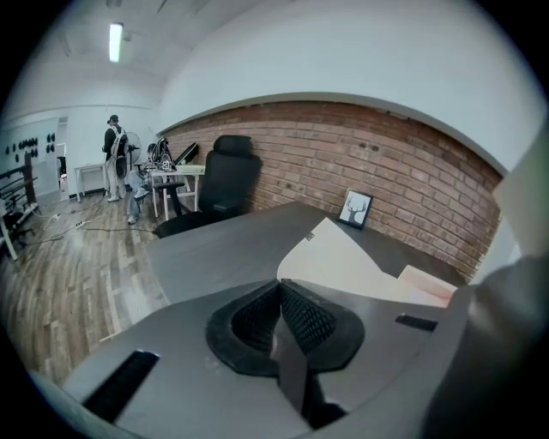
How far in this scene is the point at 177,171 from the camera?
1071 mm

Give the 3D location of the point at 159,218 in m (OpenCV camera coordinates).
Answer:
(-1.807, 0.000, 1.579)

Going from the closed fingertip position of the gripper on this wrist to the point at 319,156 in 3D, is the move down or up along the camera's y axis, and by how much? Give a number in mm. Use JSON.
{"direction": "up", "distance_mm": 430}

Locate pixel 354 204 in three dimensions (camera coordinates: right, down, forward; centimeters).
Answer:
(42.4, -7.5, 64.0)

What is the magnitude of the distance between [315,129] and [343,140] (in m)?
0.19

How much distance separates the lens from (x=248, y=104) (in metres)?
0.82

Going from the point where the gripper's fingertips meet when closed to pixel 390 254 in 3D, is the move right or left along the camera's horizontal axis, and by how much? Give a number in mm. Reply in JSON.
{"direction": "right", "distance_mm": 454}

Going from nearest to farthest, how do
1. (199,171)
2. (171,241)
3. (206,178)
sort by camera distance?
1. (171,241)
2. (206,178)
3. (199,171)

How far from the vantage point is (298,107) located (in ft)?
2.30

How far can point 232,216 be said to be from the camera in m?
0.67

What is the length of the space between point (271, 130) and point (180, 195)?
1.12m

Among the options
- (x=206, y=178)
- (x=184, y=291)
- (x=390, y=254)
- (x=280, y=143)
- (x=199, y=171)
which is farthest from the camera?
(x=199, y=171)

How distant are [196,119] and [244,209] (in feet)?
4.80

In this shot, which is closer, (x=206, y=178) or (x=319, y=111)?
(x=319, y=111)

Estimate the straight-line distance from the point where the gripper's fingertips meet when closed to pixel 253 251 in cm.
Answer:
19.4

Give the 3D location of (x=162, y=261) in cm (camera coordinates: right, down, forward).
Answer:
(-22.0, 8.5, 19.4)

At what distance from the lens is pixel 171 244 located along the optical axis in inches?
9.46

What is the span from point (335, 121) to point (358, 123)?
13.5 cm

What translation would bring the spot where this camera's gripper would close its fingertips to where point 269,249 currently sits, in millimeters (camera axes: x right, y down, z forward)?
(-25, 23, 203)

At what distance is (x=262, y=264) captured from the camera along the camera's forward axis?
0.851 ft

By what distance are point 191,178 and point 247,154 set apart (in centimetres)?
83.2

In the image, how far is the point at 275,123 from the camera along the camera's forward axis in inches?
31.91

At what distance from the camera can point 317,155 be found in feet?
2.37

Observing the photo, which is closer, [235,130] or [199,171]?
[235,130]

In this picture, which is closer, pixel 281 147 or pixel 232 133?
pixel 281 147

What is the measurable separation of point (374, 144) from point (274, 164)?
25.50 inches

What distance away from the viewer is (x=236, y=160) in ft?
3.07
